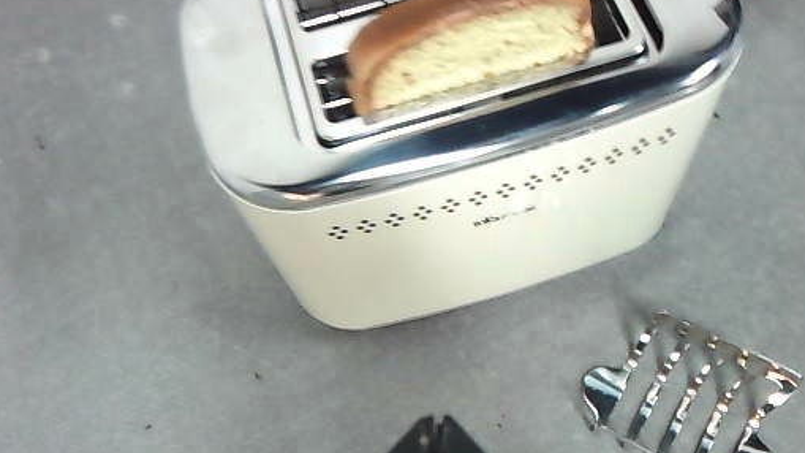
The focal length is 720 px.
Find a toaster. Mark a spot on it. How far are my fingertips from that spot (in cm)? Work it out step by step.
Where the fingertips would meet: pixel (435, 439), depth ≈ 13.3 cm
Toaster: pixel (397, 214), depth ≈ 32.2 cm
Ahead = object depth − fingertip depth = 32.2 − 13.3 = 18.9 cm
Right of the fingertips ≈ -1.7 cm
Down from the fingertips ≈ -6.3 cm
Distance = √(ahead² + right² + down²) = √(18.9² + (-1.7)² + (-6.3)²) = 20.0 cm
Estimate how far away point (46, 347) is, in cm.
48.3
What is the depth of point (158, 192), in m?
0.53
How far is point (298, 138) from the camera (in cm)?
30.5
